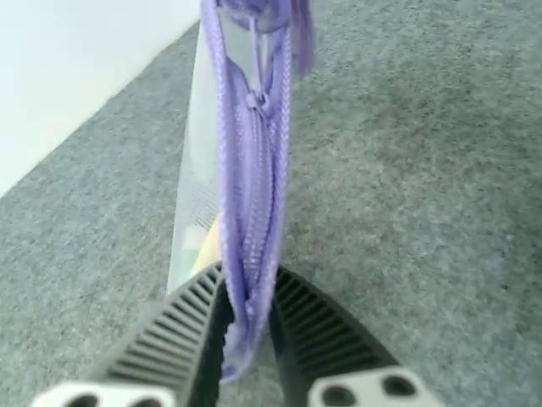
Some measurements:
camera proximity the lilac zipper located at column 255, row 195 vs the spot at column 372, row 217: lilac zipper located at column 255, row 195
greater camera distance (the spot at column 174, row 337, the spot at column 354, row 141): spot at column 354, row 141
camera depth of the spot at column 508, row 380 (cm): 20
